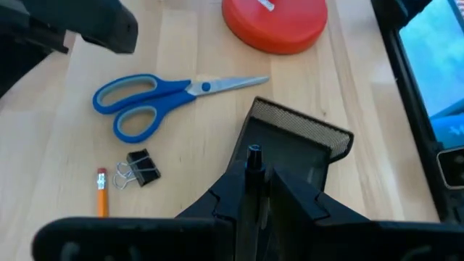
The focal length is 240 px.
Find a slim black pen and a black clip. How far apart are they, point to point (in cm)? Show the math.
Slim black pen: at (253, 161), depth ≈ 9.5 cm
Black clip: at (142, 168), depth ≈ 22.4 cm
Difference in the image plane ≈ 9.8 cm
Depth difference = 22.4 - 9.5 = 12.9 cm
Straight-line distance = √(difference in the image plane² + depth difference²) = √(9.8² + 12.9²) = 16.2 cm
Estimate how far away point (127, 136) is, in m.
0.23
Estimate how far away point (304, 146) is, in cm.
27.0
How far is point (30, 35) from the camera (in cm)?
12.4
